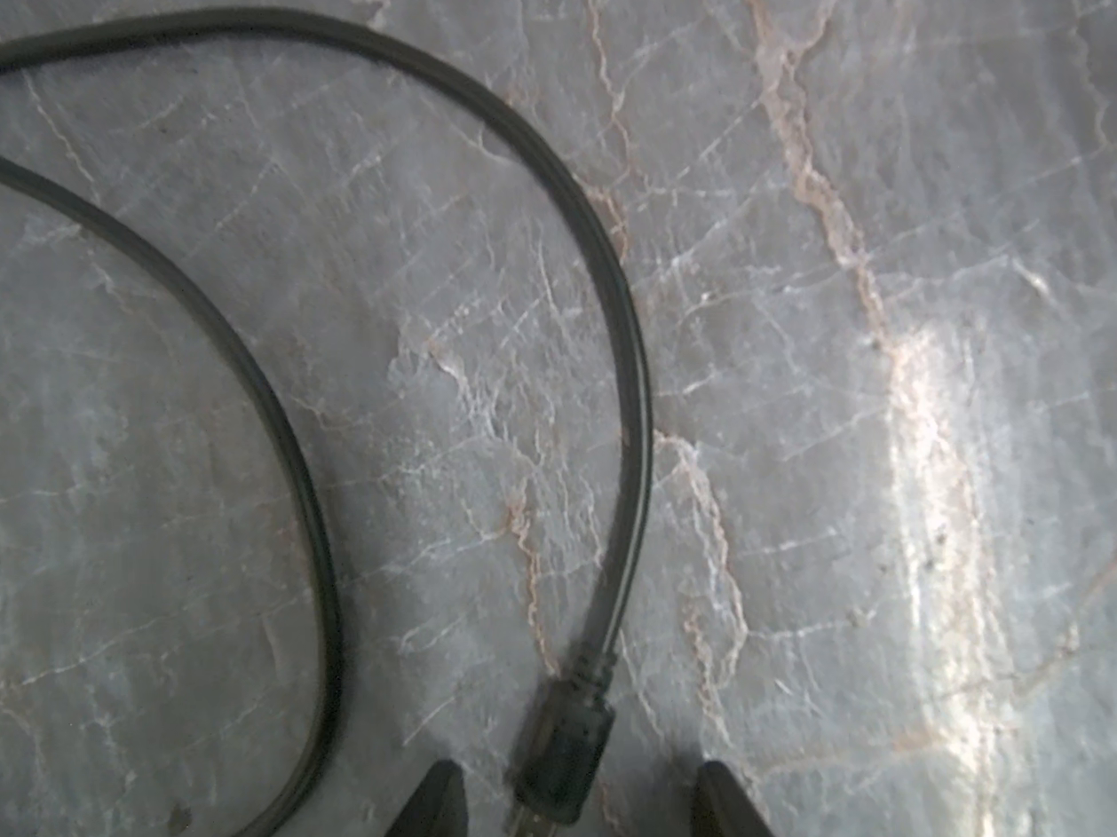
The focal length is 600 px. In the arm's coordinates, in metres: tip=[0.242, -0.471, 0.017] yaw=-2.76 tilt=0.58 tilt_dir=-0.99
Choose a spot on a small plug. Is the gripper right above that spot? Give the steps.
Small plug: pixel (563, 753)
Where the gripper would land: (569, 792)
Error right in the picture ≈ -0.001 m
Error up in the picture ≈ 0.005 m
Picture right, in the arm's axes = (cos(yaw), sin(yaw)) = (cos(-2.76), sin(-2.76)) = (-0.928, -0.372)
Picture up, in the arm's axes = (-sin(yaw), cos(yaw)) = (0.372, -0.928)
Move = error right × picture right + error up × picture up = -0.001 × (-0.928, -0.372) + 0.005 × (0.372, -0.928) = (0.003, -0.004) m
Target = tip + move = (0.242, -0.471) + (0.003, -0.004) = (0.245, -0.475) m
Length of the move = √(0.003² + (-0.004)²) = 0.005 m
Lined up (within 0.02 m)? 0.005 < 0.02, so yes
